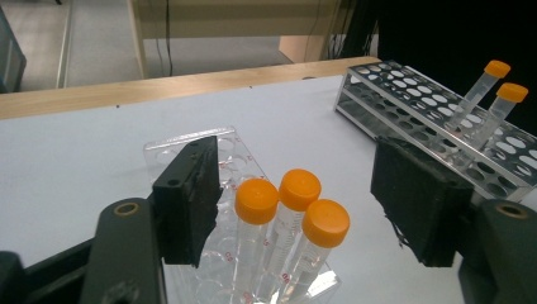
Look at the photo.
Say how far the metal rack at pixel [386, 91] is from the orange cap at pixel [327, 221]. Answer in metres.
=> 0.272 metres
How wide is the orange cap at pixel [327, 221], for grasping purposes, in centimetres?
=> 2.0 centimetres
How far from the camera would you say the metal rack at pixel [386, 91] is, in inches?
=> 13.5 inches
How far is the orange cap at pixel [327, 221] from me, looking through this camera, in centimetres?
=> 12.5 centimetres
